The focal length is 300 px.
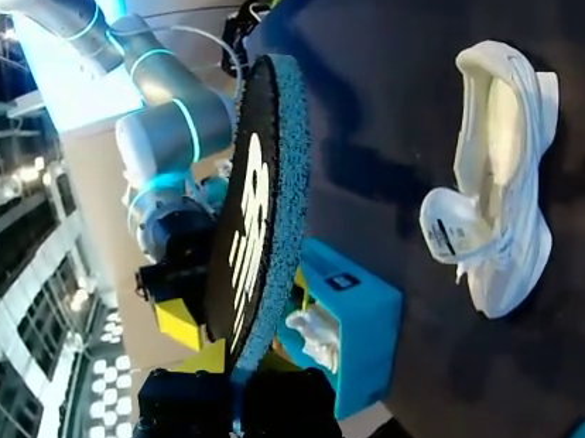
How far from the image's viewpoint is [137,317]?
2336 millimetres

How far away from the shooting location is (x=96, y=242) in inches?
86.39

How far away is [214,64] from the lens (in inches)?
76.34

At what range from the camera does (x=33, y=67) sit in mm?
1041

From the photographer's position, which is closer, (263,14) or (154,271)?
(154,271)

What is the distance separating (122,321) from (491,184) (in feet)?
9.27

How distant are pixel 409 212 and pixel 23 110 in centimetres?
648.5

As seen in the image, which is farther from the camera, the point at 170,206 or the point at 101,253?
the point at 101,253

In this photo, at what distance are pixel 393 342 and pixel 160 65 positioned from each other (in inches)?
25.91

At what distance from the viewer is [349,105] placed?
534 millimetres

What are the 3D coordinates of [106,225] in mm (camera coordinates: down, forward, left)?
(48, 2179, 1559)

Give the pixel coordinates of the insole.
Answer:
(262, 205)

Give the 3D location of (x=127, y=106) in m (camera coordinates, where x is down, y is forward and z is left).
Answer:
(-0.775, 1.687, 1.074)

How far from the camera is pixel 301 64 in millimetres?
644

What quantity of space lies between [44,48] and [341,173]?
66.62 inches

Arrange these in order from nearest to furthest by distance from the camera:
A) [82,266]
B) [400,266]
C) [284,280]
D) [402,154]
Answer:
[284,280]
[402,154]
[400,266]
[82,266]

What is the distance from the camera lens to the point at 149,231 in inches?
12.54

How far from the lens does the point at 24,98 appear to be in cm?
360.8
